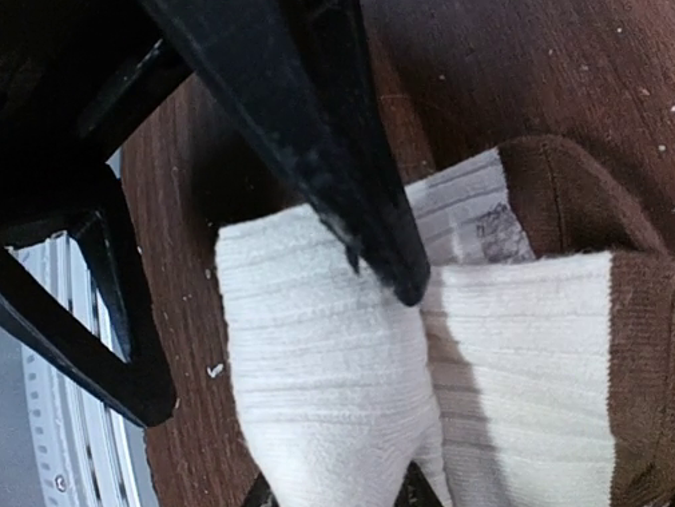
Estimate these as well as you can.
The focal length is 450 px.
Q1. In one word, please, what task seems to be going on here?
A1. Grasping

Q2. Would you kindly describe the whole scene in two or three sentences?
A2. White ribbed fabric joined to brown fabric, possibly socks, lies on a dark brown wood-grain surface scattered with small pale specks. Black gripper parts reach in from the top and left, with one pointed finger touching or hovering just over the white fabric. At the lower left, beyond the edge of the surface, a pale metallic-looking structure with a row of holes or slots can be seen.

Q3. Camera distance of the white fabric at (316, 365) in mm?
A3. 79 mm.

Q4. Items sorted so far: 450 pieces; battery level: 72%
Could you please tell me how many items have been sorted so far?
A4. 450 pieces

Q5. Based on this photo, what's the distance between the white fabric at (316, 365) and pixel (439, 264) in mm?
A5. 34 mm.

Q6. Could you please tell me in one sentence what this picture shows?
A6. It is a close-up view of black gripper parts over white ribbed fabric with brown sections, lying on a dark brown wood-grain surface.

